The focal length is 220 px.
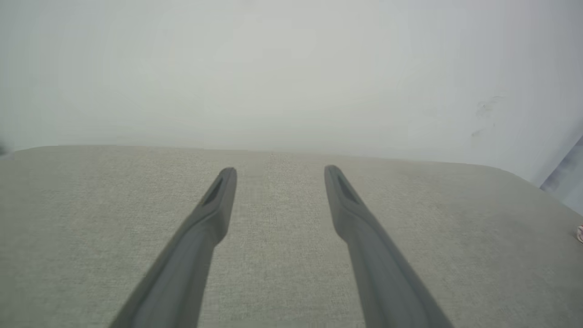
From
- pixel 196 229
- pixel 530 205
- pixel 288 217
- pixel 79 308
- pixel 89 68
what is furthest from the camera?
pixel 89 68

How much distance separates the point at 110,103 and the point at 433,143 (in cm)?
91.8

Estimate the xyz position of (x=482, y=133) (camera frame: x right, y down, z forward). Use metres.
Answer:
(0.630, -0.072, 0.716)

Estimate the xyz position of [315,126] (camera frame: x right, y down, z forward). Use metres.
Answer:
(0.071, -0.083, 0.628)

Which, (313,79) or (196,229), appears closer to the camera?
(196,229)

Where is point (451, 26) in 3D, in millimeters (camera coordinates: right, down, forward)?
(405, -326, 547)

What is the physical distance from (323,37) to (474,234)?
18.87 inches

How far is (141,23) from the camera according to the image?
0.462m

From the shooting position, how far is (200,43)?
494 mm

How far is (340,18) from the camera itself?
0.506m

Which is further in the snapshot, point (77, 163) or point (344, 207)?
point (77, 163)

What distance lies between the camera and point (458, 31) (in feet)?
1.819

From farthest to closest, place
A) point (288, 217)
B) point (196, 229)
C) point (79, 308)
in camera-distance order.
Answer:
point (288, 217) → point (79, 308) → point (196, 229)

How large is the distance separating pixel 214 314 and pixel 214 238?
147mm

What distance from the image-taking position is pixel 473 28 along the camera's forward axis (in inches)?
21.82

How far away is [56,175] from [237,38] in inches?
16.20

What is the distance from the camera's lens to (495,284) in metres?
0.235

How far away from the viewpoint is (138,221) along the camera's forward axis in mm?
247

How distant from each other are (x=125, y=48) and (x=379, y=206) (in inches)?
23.75

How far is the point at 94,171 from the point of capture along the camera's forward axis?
1.035 ft

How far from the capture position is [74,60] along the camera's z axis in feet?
1.573

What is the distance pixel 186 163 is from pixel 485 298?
0.424 meters

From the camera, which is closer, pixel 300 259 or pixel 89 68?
pixel 300 259
